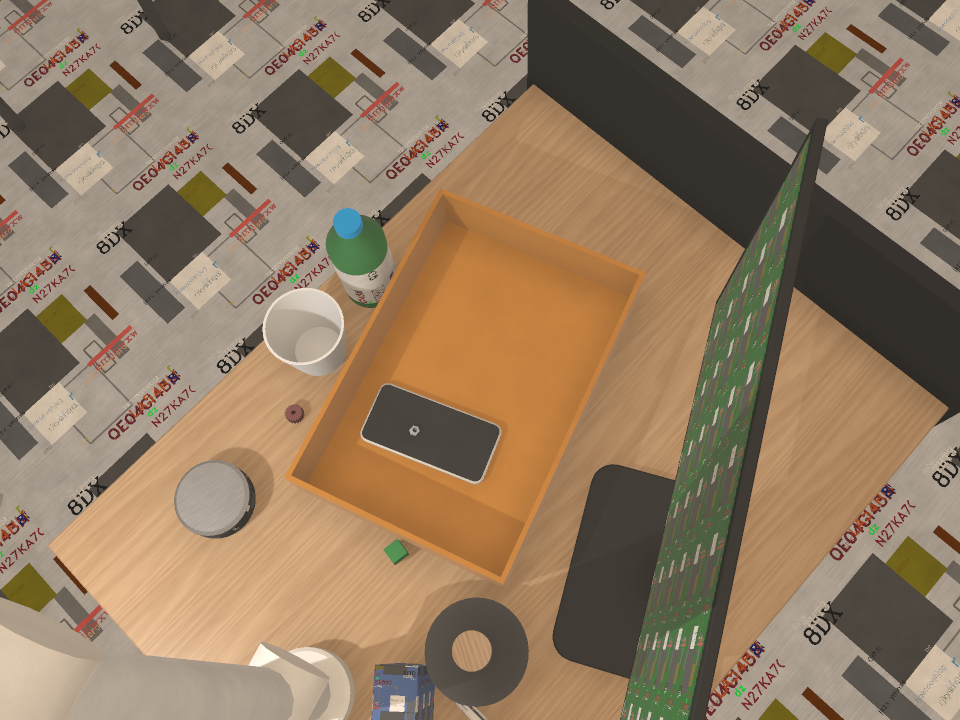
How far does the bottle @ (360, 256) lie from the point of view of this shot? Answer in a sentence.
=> That's 39.6 in.
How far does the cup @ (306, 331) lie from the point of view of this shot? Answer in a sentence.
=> That's 44.0 in.
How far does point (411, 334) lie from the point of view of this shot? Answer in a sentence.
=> That's 43.8 in.
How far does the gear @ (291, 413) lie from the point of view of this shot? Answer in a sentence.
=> That's 42.6 in.
